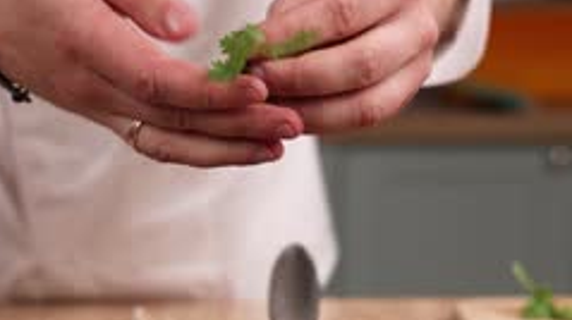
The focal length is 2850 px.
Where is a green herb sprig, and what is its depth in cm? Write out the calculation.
Pixel: (254, 48)
Edge pixels: (214, 60), (317, 34)
Size in pixels = sqrt((317 - 214)^2 + (60 - 34)^2) = 106 px
True size ≈ 4.6 cm
Depth = focal length * true size / size in pixels = 2850 * 4.6 / 106 = 123.7 cm
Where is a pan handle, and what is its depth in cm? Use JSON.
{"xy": [293, 318], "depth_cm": 144.4}
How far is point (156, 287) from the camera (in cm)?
173.9
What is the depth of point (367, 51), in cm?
129.7
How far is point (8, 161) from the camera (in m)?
1.73
